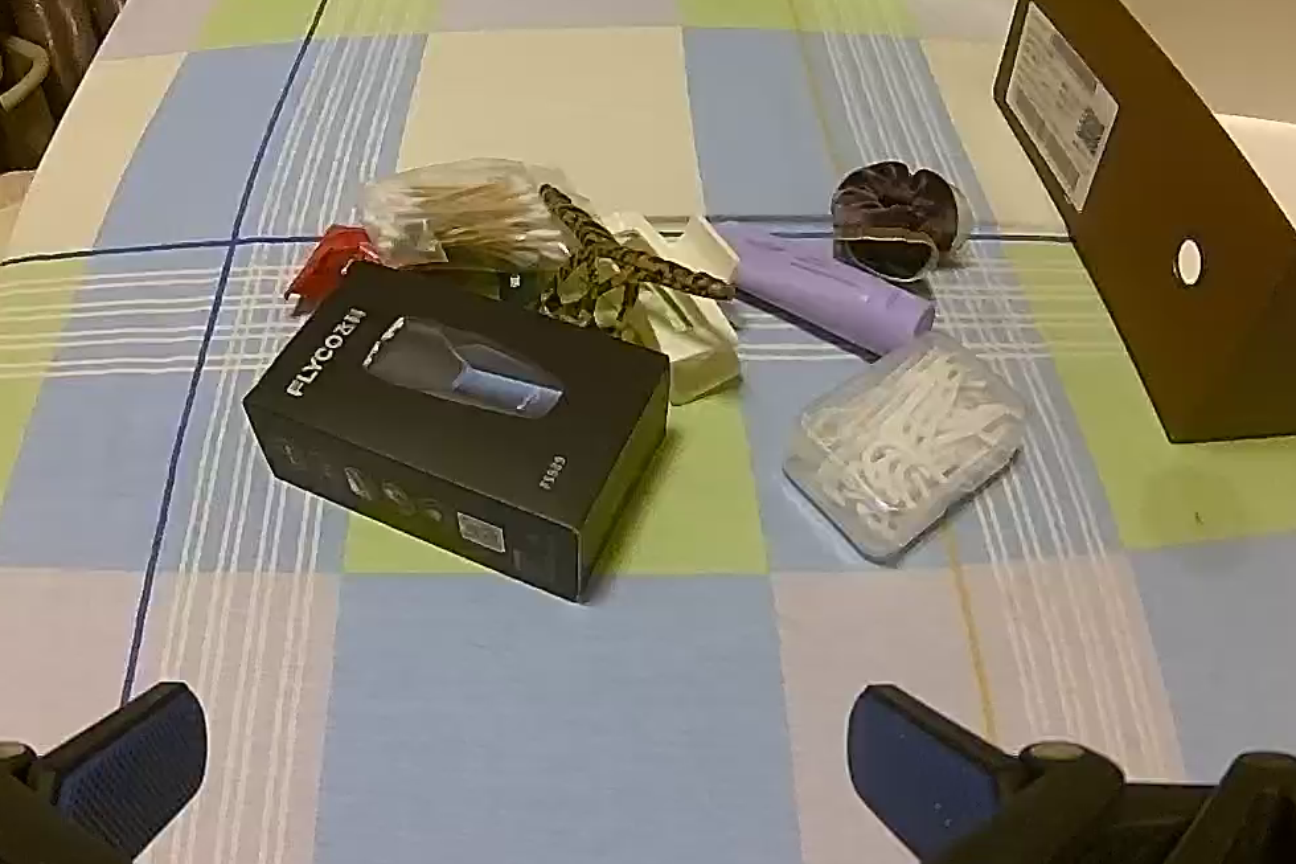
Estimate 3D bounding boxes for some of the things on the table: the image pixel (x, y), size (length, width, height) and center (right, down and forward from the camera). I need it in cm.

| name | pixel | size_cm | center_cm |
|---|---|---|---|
| black shaver box | [511, 439] | [12.8, 8.2, 4.3] | [-6.3, -0.1, 33.5] |

